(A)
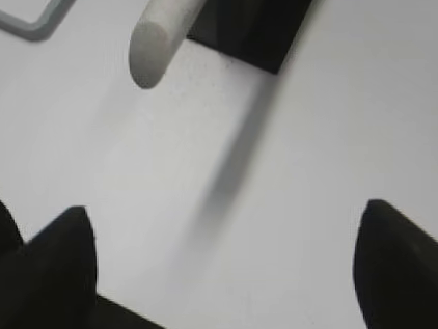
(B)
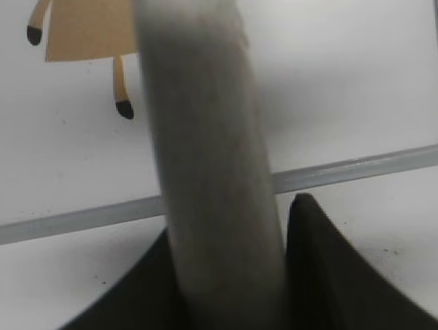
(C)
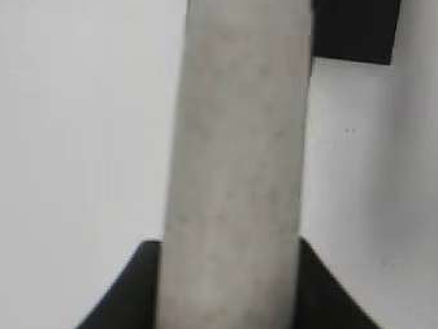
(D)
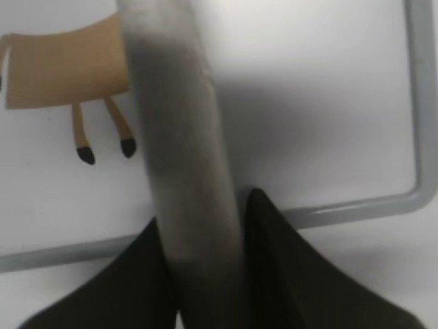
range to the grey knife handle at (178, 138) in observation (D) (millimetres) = 95
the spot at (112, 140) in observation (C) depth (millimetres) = 267
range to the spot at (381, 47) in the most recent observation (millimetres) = 104
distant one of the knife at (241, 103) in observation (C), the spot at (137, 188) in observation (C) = spot at (137, 188) in observation (C)
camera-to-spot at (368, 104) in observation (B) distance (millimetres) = 163
